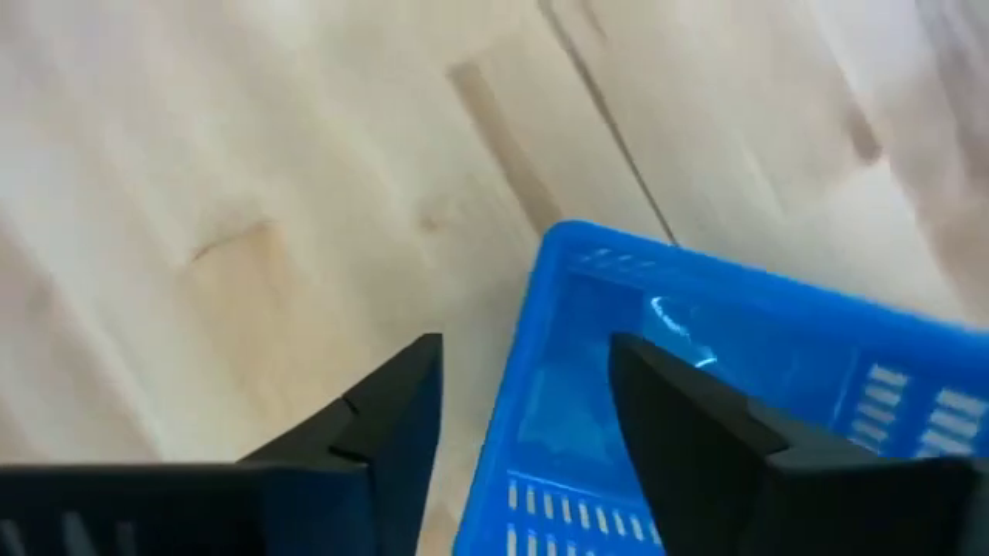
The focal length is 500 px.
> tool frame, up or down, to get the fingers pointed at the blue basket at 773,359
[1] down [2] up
[1]
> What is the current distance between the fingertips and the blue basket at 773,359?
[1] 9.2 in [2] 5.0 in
[2]
